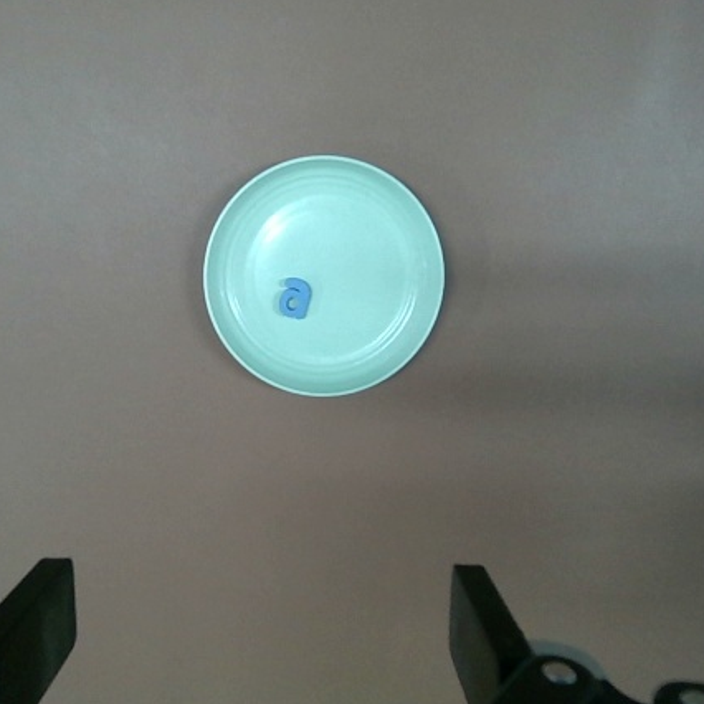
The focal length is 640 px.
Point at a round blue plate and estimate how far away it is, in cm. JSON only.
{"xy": [323, 265], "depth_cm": 55.0}
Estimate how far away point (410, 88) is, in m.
0.524
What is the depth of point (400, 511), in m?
0.607
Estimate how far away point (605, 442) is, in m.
0.592
